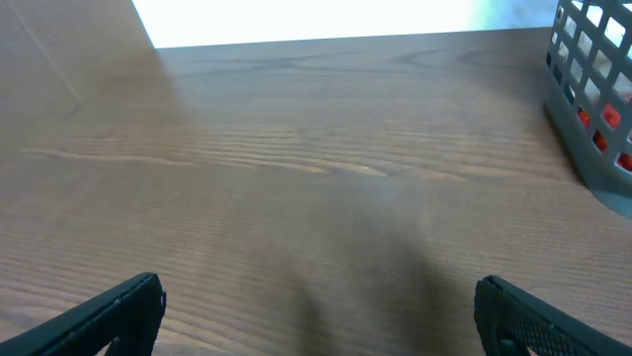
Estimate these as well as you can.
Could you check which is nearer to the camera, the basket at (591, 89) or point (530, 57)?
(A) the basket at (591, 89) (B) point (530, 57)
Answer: (A) the basket at (591, 89)
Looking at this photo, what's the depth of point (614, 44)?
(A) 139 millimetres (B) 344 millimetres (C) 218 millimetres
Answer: (C) 218 millimetres
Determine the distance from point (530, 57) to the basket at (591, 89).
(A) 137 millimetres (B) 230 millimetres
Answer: (B) 230 millimetres
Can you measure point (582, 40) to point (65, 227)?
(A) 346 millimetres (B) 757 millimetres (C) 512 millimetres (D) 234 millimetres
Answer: (C) 512 millimetres
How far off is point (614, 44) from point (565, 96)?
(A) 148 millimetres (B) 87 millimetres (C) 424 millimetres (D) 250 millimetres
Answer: (B) 87 millimetres
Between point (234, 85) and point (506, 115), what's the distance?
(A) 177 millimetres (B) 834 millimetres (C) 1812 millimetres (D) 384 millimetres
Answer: (D) 384 millimetres
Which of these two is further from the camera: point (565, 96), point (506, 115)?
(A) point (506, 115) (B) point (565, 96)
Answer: (A) point (506, 115)
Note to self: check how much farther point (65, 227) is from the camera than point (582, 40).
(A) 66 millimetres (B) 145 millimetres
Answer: (A) 66 millimetres
